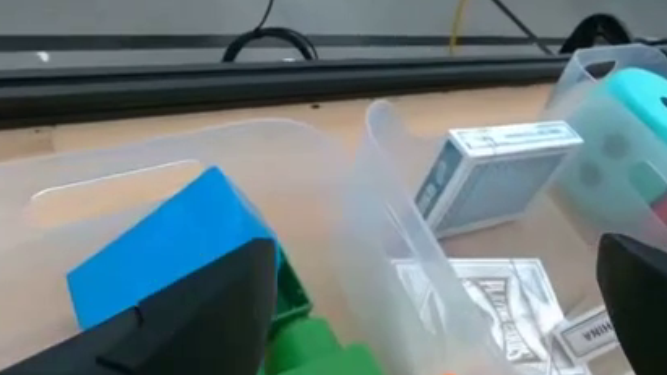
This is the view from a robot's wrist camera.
So how far away from us is the blue brick at (171, 262) in this picture in centimeters? -> Close to 17.8 cm.
Which one is more in the foreground, the point at (349, 26) or the cyan die at (641, 130)? -> It looks like the cyan die at (641, 130) is nearer.
Is the point at (252, 168) or the point at (151, 314) the nearer one? -> Closer: the point at (151, 314)
Where along the depth axis is the point at (628, 86), counting from the camera in centimeters? -> Looks like 31.7 cm.
what depth is the point at (166, 112) at
I need it in centimeters. -> About 29.1 cm.
depth of the point at (586, 125)
I need it in centimeters. -> Roughly 32.3 cm.
Given 20 cm, is the point at (240, 114) nearer the camera than that? -> No
Measure the cyan die at (641, 130) to the blue brick at (171, 262), straight line. I need it in centimeters. -> Around 27.2 cm.
